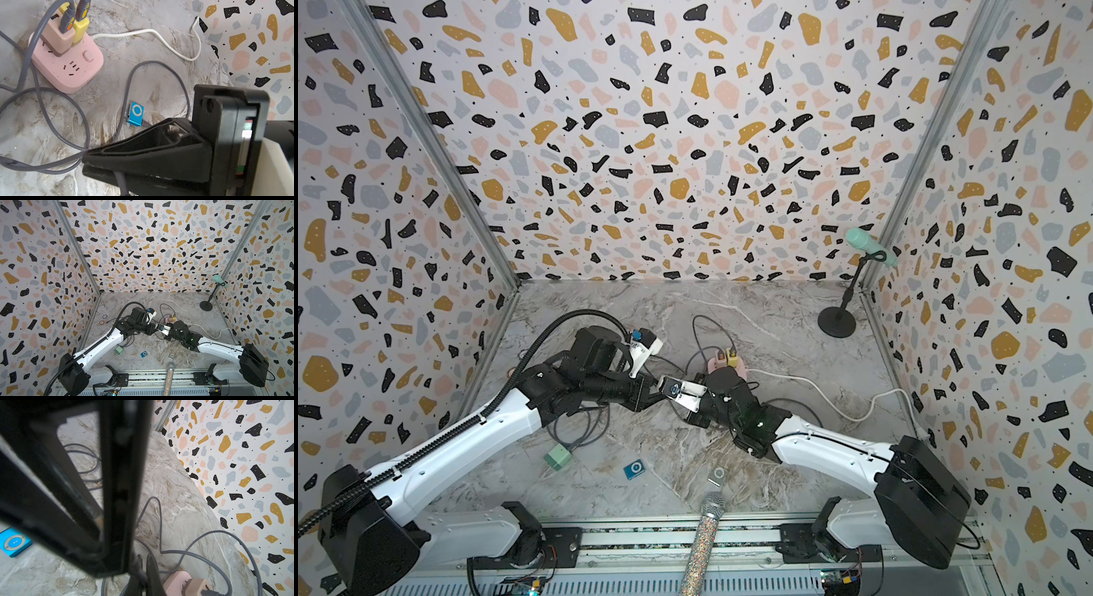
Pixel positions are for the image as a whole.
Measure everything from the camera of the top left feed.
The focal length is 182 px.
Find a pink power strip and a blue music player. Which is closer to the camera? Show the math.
Pink power strip: pixel (74, 70), depth: about 28.7 cm
Blue music player: pixel (135, 113), depth: about 34.9 cm
Depths: 28.7 < 34.9
Closer to the camera: pink power strip
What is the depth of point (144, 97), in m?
0.387
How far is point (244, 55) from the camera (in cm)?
58.1
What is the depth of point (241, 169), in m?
0.100
